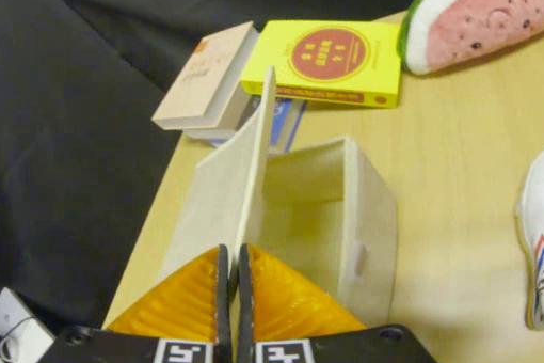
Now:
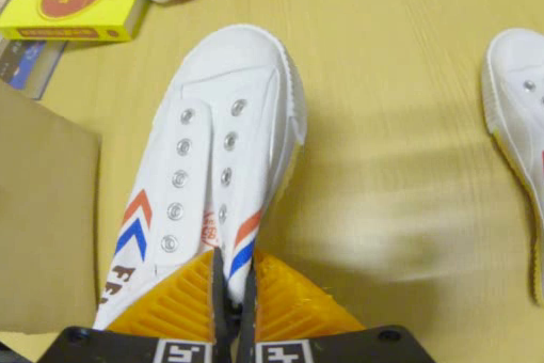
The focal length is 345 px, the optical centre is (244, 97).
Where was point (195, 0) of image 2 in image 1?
[452, 75]
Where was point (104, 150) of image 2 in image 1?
[400, 210]
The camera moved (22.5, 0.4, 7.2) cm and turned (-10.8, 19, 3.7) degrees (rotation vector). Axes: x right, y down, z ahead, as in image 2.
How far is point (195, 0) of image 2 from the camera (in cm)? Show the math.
In image 1: (452, 75)
Lens distortion: too large to triangulate
Depth by eye ≈ 45.9 cm
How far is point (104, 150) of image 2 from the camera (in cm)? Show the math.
In image 1: (400, 210)
Lens distortion: too large to triangulate
Depth by eye ≈ 37.0 cm
